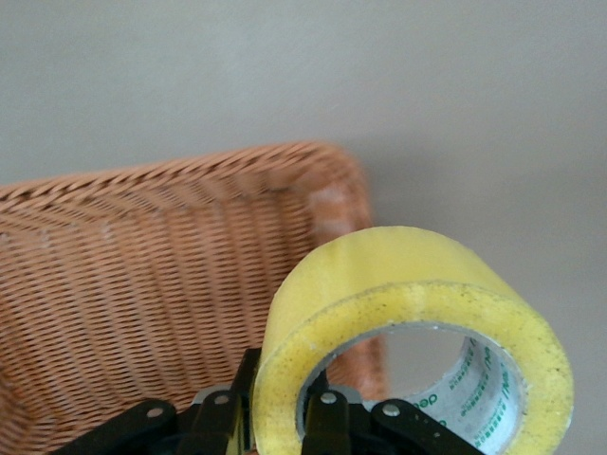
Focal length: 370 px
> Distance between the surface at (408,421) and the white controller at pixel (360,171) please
I don't see any white controller in this image.
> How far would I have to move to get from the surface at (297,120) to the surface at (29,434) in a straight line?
About 0.344 m apart.
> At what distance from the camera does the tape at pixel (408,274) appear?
Maybe 0.110 m.
